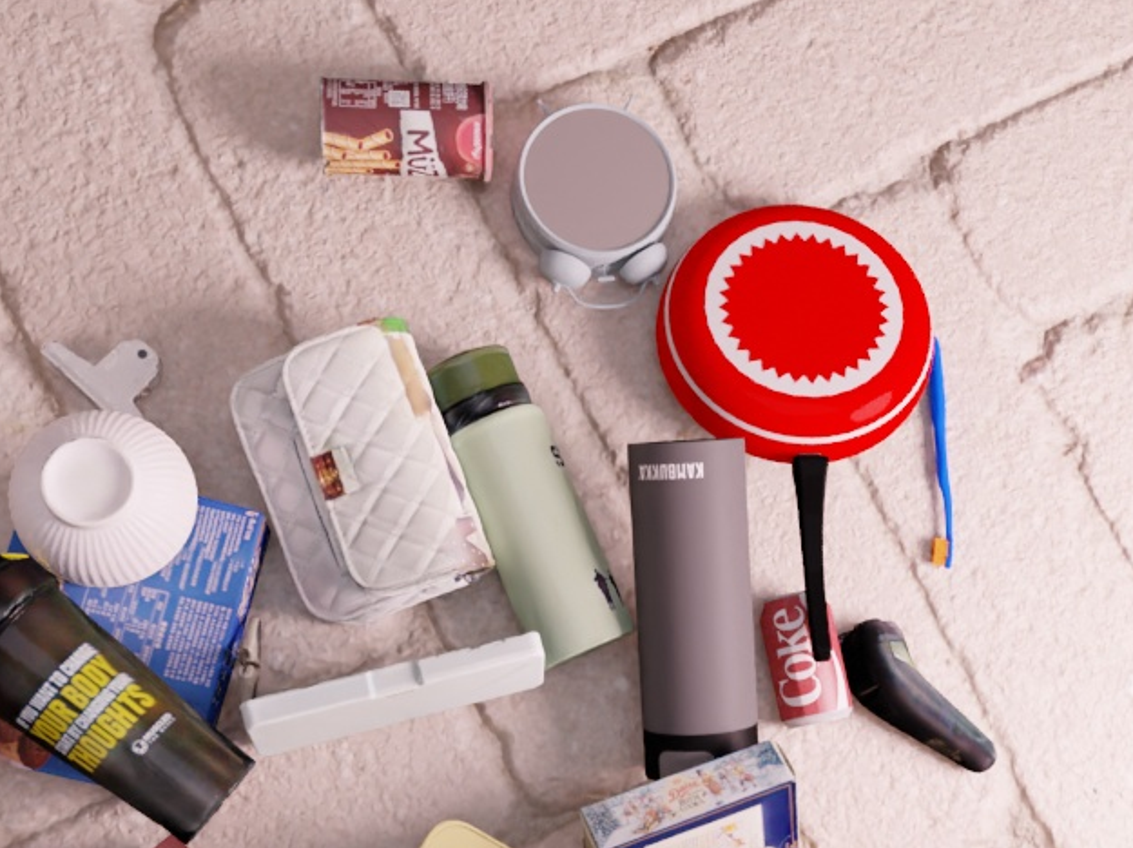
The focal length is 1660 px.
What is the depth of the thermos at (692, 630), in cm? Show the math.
Opposite edges: (685, 440), (703, 763)
Actual span across the view ≈ 22.8 cm
Apparent span = sqrt((703 - 685)^2 + (763 - 440)^2) = 324 px
Distance from the camera = focal length * actual span / apparent span = 1660 * 22.8 / 324 = 116.8 cm
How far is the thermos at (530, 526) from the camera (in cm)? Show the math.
Opposite edges: (459, 354), (590, 651)
Actual span across the view ≈ 23.2 cm
Apparent span = sqrt((590 - 459)^2 + (651 - 354)^2) = 325 px
Distance from the camera = focal length * actual span / apparent span = 1660 * 23.2 / 325 = 118.5 cm
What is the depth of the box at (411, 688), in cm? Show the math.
Opposite edges: (246, 730), (545, 659)
Actual span across the view ≈ 20.7 cm
Apparent span = sqrt((545 - 246)^2 + (730 - 659)^2) = 307 px
Distance from the camera = focal length * actual span / apparent span = 1660 * 20.7 / 307 = 111.9 cm
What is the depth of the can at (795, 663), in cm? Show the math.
Opposite edges: (792, 593), (816, 723)
Actual span across the view ≈ 9.7 cm
Apparent span = sqrt((816 - 792)^2 + (723 - 593)^2) = 132 px
Distance from the camera = focal length * actual span / apparent span = 1660 * 9.7 / 132 = 122.0 cm
